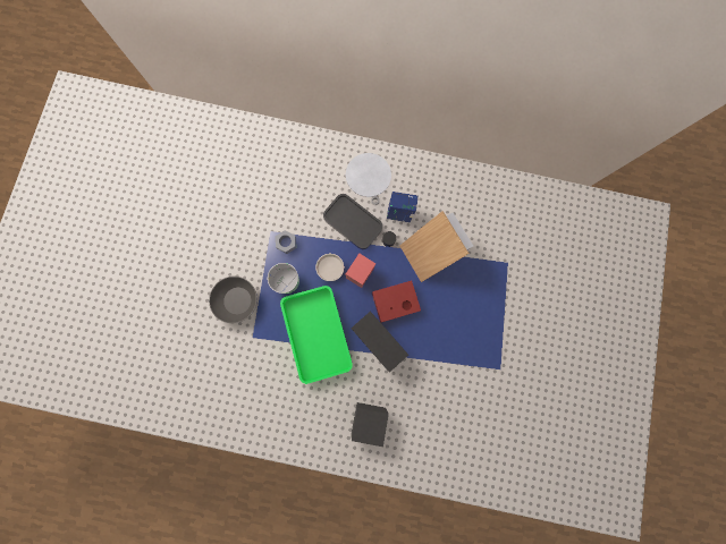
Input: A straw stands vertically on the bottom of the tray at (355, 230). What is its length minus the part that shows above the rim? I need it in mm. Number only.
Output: 8
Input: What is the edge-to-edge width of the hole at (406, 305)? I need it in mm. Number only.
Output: 19
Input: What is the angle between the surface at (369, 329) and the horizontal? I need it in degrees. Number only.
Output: 0
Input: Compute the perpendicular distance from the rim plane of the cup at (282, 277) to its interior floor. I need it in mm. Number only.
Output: 37
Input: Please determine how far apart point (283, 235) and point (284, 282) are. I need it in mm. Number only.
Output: 94
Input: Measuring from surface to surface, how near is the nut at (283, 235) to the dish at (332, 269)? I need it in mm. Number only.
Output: 53
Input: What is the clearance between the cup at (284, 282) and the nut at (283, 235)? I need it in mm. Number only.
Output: 28
